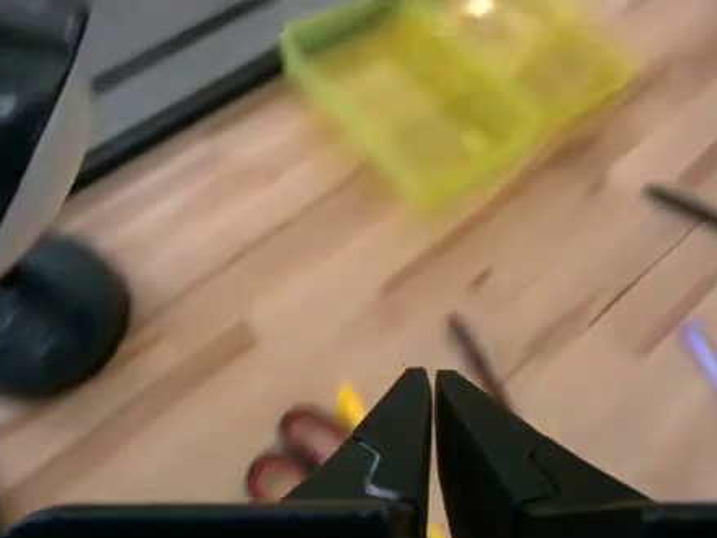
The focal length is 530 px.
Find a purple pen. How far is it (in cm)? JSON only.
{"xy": [708, 360], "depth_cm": 39.4}
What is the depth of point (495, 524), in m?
0.066
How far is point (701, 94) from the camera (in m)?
0.508
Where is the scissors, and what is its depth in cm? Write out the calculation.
Position in the image: (311, 430)
Opposite edges: (248, 493), (329, 412)
Size in pixels = √((329 - 248)² + (493 - 412)²) = 115 px
Actual size ≈ 7.4 cm
Depth = focal length × actual size / size in pixels = 530 × 7.4 / 115 = 34.1 cm
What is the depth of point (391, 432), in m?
0.076
